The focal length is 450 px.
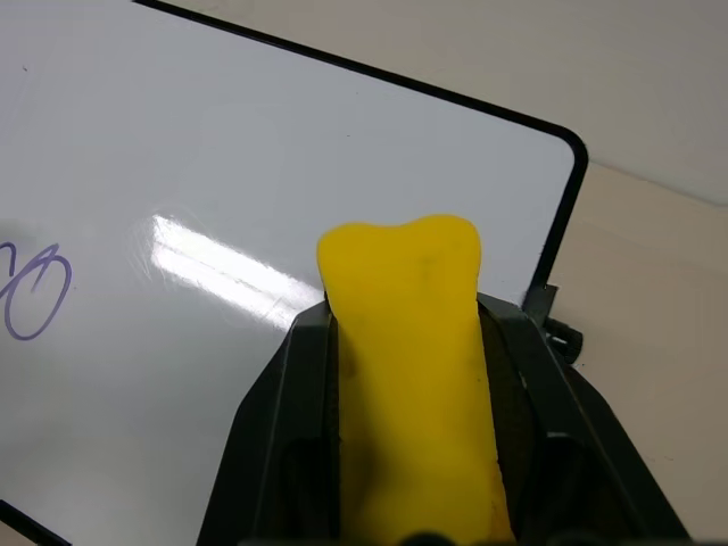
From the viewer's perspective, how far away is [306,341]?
0.261 ft

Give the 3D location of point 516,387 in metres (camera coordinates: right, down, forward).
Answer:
(0.025, 0.018, 0.070)

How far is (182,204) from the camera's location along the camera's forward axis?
0.443 ft

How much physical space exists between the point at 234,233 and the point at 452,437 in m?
0.083

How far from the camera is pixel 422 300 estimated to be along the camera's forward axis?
0.305ft

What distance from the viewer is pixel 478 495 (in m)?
0.077

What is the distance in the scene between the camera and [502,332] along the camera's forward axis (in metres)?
0.080

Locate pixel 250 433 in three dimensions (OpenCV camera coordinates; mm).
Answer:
(-15, 23, 63)

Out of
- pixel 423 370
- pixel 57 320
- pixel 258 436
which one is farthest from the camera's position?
pixel 57 320

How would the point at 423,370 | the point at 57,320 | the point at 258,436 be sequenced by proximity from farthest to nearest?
1. the point at 57,320
2. the point at 423,370
3. the point at 258,436

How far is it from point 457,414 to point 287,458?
0.118ft

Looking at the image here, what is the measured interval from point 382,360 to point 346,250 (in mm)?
26

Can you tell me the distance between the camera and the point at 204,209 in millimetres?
133

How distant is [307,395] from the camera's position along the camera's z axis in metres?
0.066

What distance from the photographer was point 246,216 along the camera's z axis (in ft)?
0.429

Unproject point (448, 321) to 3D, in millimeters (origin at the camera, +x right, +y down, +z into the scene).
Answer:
(18, 10, 91)

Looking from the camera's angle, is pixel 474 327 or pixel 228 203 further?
pixel 228 203

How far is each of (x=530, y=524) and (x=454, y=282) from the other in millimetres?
46

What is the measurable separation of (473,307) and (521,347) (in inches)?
0.70

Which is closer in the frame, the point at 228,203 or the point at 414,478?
the point at 414,478

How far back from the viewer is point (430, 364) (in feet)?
0.286

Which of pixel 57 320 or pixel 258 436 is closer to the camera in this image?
pixel 258 436
